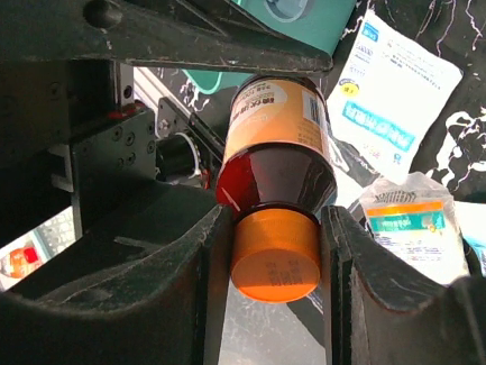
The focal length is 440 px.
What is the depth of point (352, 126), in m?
0.375
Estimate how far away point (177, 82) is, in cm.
61.1
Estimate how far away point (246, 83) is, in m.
0.202
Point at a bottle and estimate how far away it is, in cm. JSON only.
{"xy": [275, 180], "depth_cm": 14.6}
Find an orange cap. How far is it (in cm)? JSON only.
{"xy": [275, 255], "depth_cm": 12.8}
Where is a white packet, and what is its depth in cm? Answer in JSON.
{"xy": [393, 90], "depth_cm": 33.7}
